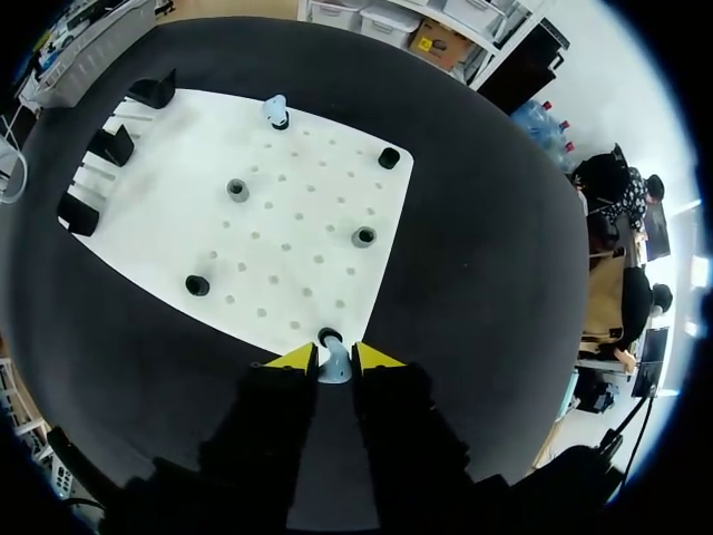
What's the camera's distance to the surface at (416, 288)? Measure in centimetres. Maybe 15.2 cm.
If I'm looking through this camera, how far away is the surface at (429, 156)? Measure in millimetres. Roughly 172 mm from the viewpoint.
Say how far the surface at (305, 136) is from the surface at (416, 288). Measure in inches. Approximately 5.0 in.
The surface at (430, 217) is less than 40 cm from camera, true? Yes
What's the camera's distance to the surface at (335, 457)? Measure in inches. 4.9 in.
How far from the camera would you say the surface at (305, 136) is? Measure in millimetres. It's about 146 mm away.
